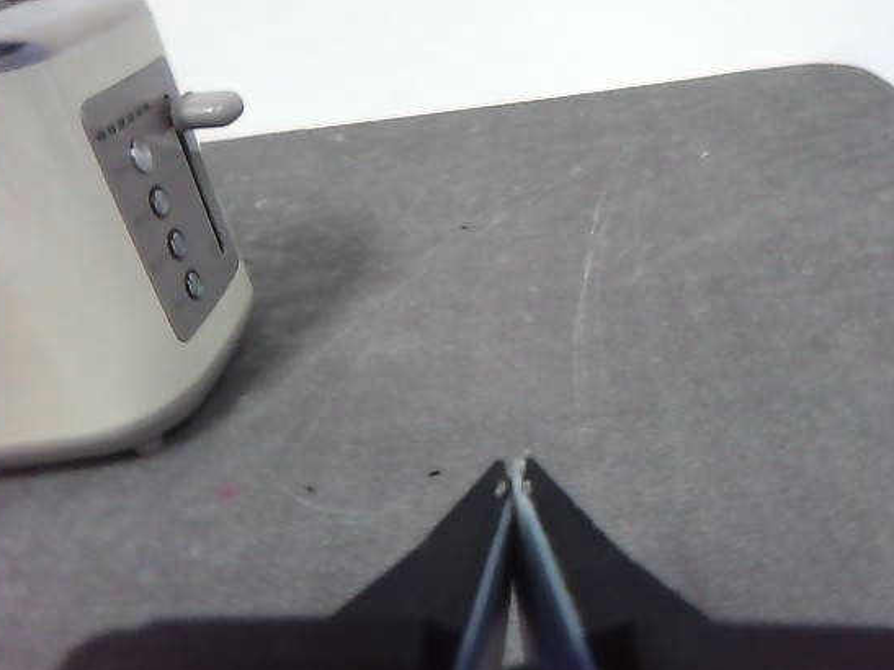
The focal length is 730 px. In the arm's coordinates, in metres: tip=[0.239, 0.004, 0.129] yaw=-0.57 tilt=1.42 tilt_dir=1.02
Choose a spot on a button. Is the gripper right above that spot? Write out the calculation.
Button: pixel (141, 157)
Going straight down, the gripper lands: below the image
Offset right in the image ≈ -0.160 m
Offset up in the image ≈ 0.220 m
Image right, in the arm's axes = (cos(yaw), sin(yaw)) = (cos(-0.57), sin(-0.57)) = (0.842, -0.540)
Image up, in the arm's axes = (-sin(yaw), cos(yaw)) = (0.540, 0.842)
Move = offset right · image right + offset up · image up = -0.160 · (0.842, -0.540) + 0.220 · (0.540, 0.842) = (-0.016, 0.272) m
Goal = tip + move = (0.239, 0.004) + (-0.016, 0.272) = (0.223, 0.276) m
Length of the move = √((-0.016)² + 0.272²) = 0.272 m
Lined up (within 0.02 m)? 0.272 ≥ 0.02, so no
